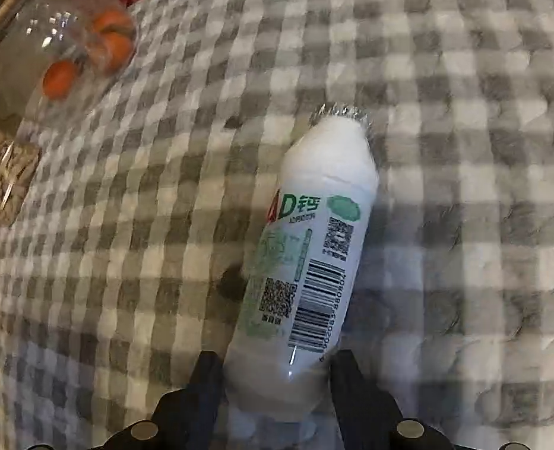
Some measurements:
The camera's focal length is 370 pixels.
Q: Are the camera and the spot at pixel [497, 158] more than 8 centimetres apart? Reply YES or NO.
A: YES
Q: How far does the spot at pixel [65, 313] lie from the point of view of this shot?
A: The distance from the camera to the spot at pixel [65, 313] is 20.1 centimetres.
Q: Tell me the distance from the viewpoint to the spot at pixel [260, 349].
A: The estimated depth of the spot at pixel [260, 349] from the camera is 10.9 centimetres.
Q: What distance is the spot at pixel [353, 405] from the camera at?
A: The spot at pixel [353, 405] is at a depth of 8.5 centimetres.
Q: Between the spot at pixel [220, 94] and the spot at pixel [304, 316], what's closest to the camera?
A: Of the spot at pixel [220, 94] and the spot at pixel [304, 316], the lower depth value goes to the spot at pixel [304, 316].
Q: how far between the spot at pixel [545, 67] and the spot at pixel [497, 158]
A: As the crow flies, the spot at pixel [545, 67] to the spot at pixel [497, 158] is 6.3 centimetres.
Q: Looking at this photo, what's the depth of the spot at pixel [545, 67]?
A: The distance between the camera and the spot at pixel [545, 67] comes out to 12.9 centimetres.
Q: Straight-line distance, the spot at pixel [220, 94] to the spot at pixel [260, 349]?
A: The estimated distance from the spot at pixel [260, 349] to the spot at pixel [220, 94] is 14.8 centimetres.
